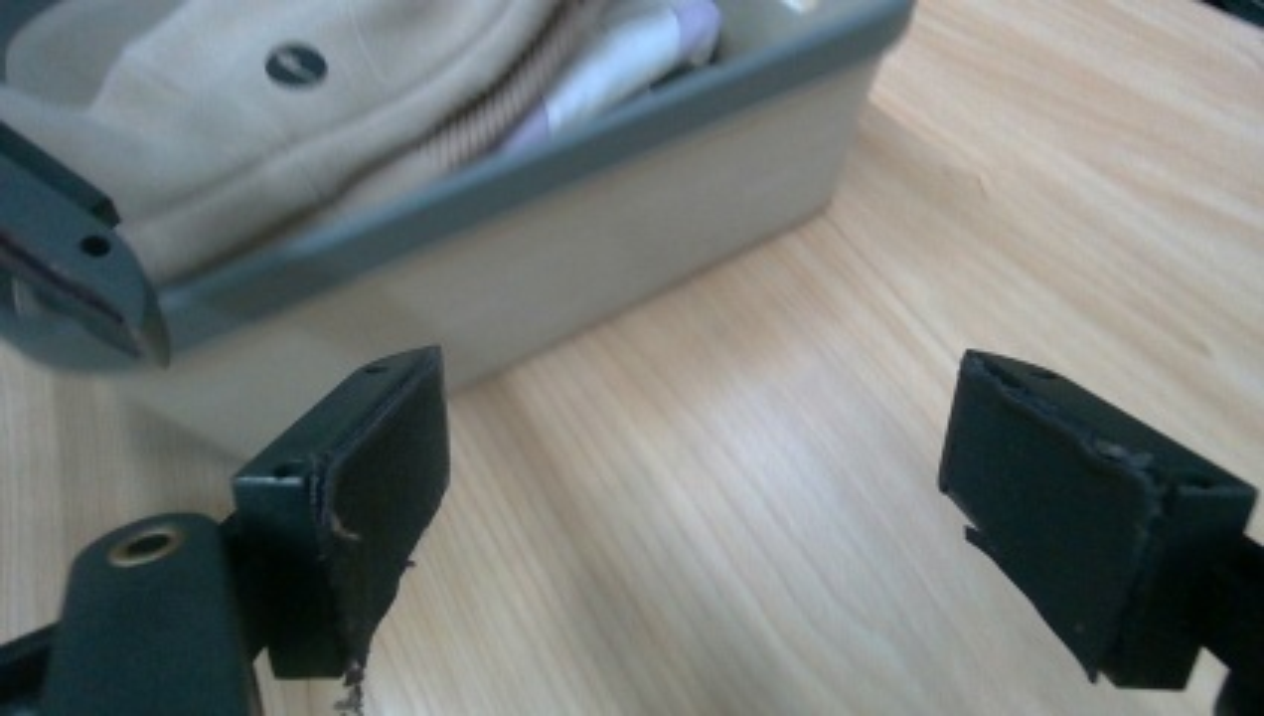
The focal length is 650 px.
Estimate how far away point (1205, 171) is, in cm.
26.0
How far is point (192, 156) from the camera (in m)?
0.181
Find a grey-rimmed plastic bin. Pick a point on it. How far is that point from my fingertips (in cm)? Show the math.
Where the fingertips would meet: at (682, 395), depth ≈ 11.2 cm
Grey-rimmed plastic bin: at (567, 228), depth ≈ 18.1 cm
Forward = object depth - fingertip depth = 18.1 - 11.2 = 6.9 cm
Right of the fingertips ≈ -2.6 cm
Down from the fingertips ≈ -4.2 cm
Total distance = √(forward² + right² + down²) = √(6.9² + (-2.6)² + (-4.2)²) = 8.5 cm
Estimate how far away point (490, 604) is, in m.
0.182
